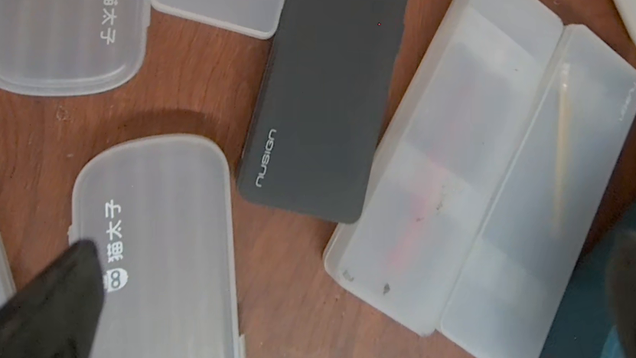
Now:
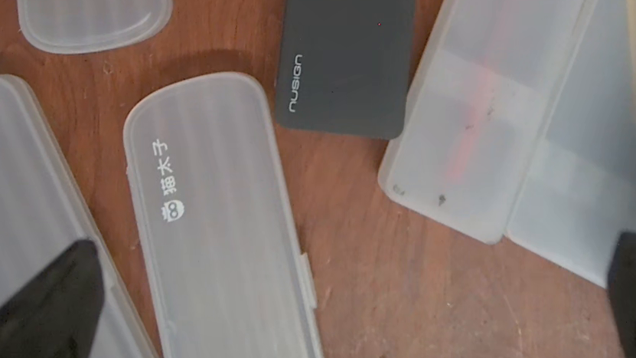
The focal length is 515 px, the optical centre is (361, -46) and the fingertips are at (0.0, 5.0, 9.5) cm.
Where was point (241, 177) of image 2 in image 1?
[189, 248]
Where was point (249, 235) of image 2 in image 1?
[187, 311]
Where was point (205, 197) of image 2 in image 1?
[148, 266]
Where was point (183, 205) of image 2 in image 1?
[126, 274]
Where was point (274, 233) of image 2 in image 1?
[215, 310]
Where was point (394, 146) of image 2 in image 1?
[347, 231]
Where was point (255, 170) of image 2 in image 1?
[205, 242]
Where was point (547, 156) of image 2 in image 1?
[481, 254]
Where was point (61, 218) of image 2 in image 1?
out of view
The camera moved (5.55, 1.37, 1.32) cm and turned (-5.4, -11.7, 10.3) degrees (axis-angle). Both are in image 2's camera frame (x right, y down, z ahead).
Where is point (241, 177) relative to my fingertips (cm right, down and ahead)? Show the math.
In image 1: (189, 248)
Lens distortion: small
Corrected for the turn = (189, 248) rotated by (5.4, 11.7, -10.3) degrees = (351, 193)
Disparity in x = 351 - 241 = 110 px
Pixels from centre = 351 - 361 = -10 px
Depth = (focal length * move right - pixels from centre * move ahead) / disparity = (515 * 5.55 - (-10) * 1.32) / 110 = (2858.25 - (-13.2)) / 110 = 2871.45 / 110 = 26.1 cm
Right of the camera ≈ -6.1 cm
Down from the camera ≈ 10.6 cm
From the fingertips = (right, down, depth) - fingertips = (-6.1, 10.6, 26.1) - (0.0, 5.0, 9.5) = (-6.1, 5.6, 16.6) cm
Between the fingers? no
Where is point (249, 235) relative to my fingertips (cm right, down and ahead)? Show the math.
In image 1: (187, 311)
Lens distortion: small
Corrected for the turn = (187, 311) rotated by (5.4, 11.7, -10.3) degrees = (360, 247)
Disparity in x = 360 - 249 = 111 px
Pixels from centre = 360 - 361 = -1 px
Depth = (focal length * move right - pixels from centre * move ahead) / disparity = (515 * 5.55 - (-1) * 1.32) / 111 = (2858.25 - (-1.32)) / 111 = 2859.57 / 111 = 25.8 cm
Right of the camera ≈ -5.6 cm
Down from the camera ≈ 13.2 cm
From the fingertips = (right, down, depth) - fingertips = (-5.6, 13.2, 25.8) - (0.0, 5.0, 9.5) = (-5.6, 8.2, 16.3) cm
Between the fingers? no
